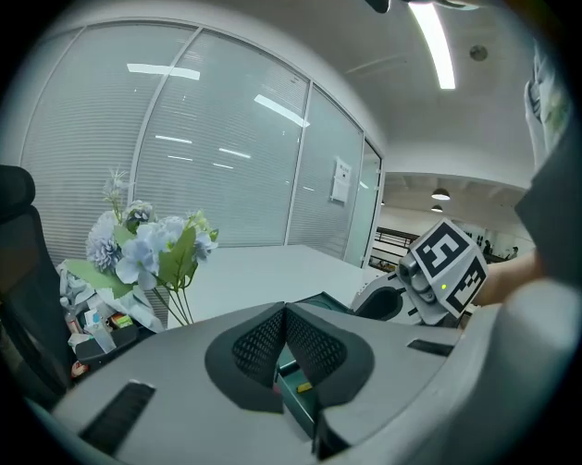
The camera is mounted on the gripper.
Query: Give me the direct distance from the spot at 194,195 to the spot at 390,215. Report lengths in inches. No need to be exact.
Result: 201 in.
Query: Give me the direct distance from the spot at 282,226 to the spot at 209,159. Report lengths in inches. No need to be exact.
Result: 29 in.
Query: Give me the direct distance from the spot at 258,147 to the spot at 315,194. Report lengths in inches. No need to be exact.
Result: 27 in.
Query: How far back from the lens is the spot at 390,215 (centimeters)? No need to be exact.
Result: 405 cm.
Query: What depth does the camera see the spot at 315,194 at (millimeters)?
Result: 1329 mm.
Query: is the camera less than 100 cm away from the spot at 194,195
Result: Yes.
